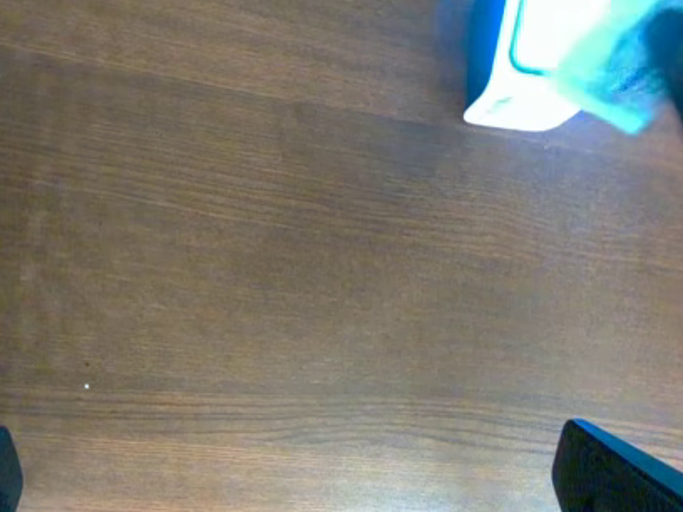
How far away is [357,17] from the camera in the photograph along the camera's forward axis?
467 mm

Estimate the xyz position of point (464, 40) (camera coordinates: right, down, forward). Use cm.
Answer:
(10.7, -19.0, 49.3)

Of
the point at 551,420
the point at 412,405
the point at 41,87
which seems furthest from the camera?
the point at 551,420

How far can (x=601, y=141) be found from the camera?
0.525m

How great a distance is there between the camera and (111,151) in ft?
1.334

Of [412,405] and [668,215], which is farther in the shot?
[668,215]

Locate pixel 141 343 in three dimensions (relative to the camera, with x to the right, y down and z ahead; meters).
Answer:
(-0.154, 0.067, 0.404)

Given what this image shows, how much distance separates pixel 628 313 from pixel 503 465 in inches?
7.24

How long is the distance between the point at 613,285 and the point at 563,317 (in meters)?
0.060

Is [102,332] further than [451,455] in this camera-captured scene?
No

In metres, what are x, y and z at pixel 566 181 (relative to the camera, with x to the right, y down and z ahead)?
(0.203, -0.067, 0.513)

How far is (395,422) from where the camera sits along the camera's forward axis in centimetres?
45.5

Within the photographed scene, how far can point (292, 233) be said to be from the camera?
1.447ft

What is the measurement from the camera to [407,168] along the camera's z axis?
18.56 inches

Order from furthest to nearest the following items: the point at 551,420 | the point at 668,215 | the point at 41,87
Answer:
the point at 668,215, the point at 551,420, the point at 41,87

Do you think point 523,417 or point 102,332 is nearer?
point 102,332

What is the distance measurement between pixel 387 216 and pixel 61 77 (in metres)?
0.281

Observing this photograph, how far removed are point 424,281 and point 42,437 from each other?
324 millimetres

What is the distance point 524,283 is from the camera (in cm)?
49.5

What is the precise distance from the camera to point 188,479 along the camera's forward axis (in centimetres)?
40.7

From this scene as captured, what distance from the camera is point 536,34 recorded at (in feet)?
1.400

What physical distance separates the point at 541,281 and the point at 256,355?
26.1 centimetres

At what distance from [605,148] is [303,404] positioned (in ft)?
1.188
